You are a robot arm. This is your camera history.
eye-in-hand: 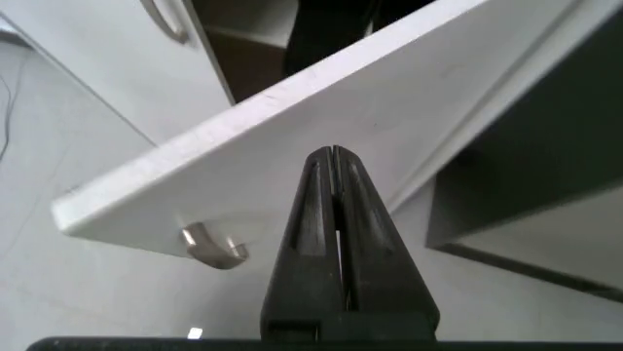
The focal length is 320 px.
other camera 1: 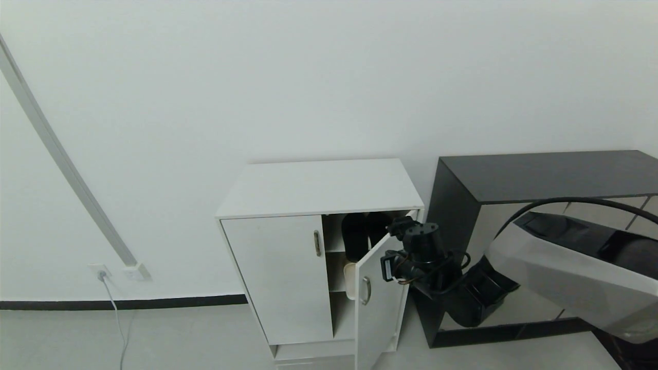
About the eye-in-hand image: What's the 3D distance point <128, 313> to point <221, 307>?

270 millimetres.

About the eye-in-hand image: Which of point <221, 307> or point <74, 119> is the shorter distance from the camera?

Point <221, 307>.

